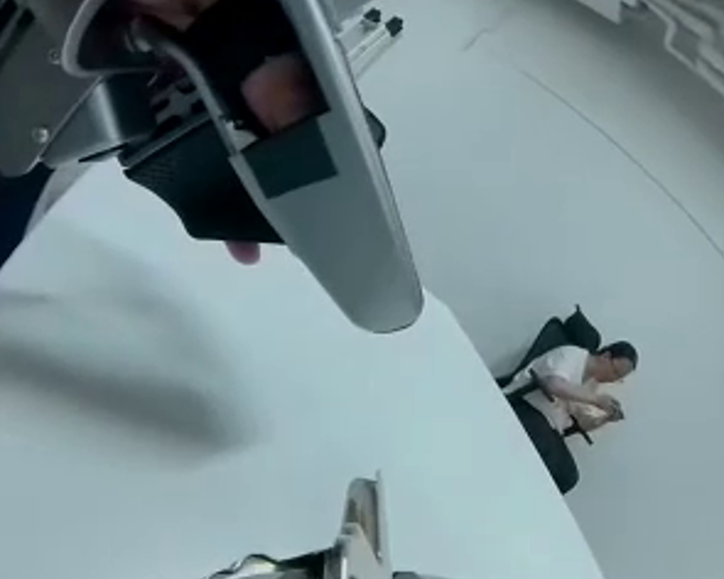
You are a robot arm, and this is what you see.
the depth at the spot at 685,246 (meters)?
1.88m.
Estimate how far from the lens the spot at 631,511 is. Give it in meters.
1.75m.
Quick one: depth of the spot at 683,364 (meters)?
1.79m.
What's the straight distance from the spot at 631,511 over to the spot at 683,364 (meters)?
0.98m.
What's the distance between the spot at 163,283 and the spot at 268,62 (meters)?
0.20m.
